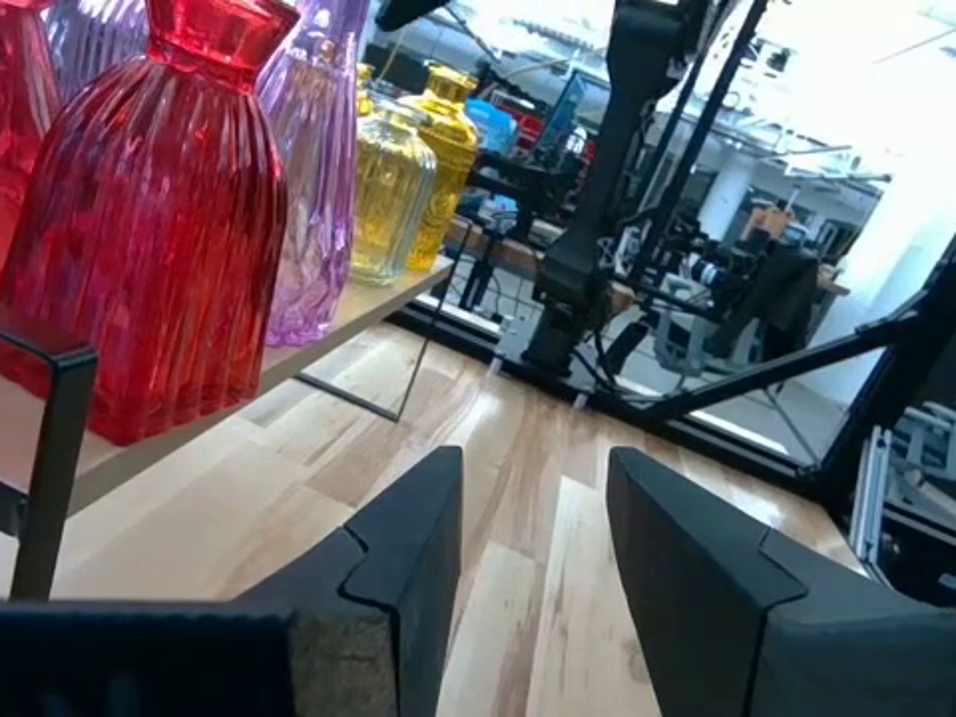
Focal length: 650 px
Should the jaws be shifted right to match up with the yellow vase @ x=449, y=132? no
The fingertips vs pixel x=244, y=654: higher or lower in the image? higher
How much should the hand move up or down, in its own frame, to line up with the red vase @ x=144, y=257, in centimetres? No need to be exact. 3cm up
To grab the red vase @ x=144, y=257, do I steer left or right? left
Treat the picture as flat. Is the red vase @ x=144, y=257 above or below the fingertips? above
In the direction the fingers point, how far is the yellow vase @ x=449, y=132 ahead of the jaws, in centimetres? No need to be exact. 32cm
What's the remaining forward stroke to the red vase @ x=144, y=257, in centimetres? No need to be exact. 6cm
